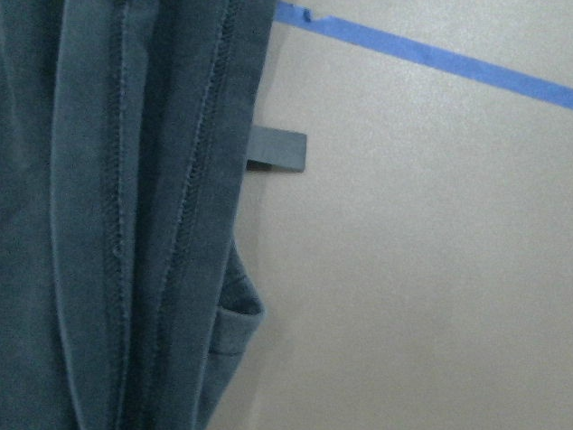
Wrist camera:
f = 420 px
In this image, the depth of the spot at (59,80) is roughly 15.6cm.
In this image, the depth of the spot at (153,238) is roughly 15.7cm.
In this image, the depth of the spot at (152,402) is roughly 14.8cm.
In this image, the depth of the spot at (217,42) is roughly 17.0cm.
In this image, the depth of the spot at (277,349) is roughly 16.5cm.
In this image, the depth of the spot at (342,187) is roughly 17.7cm.
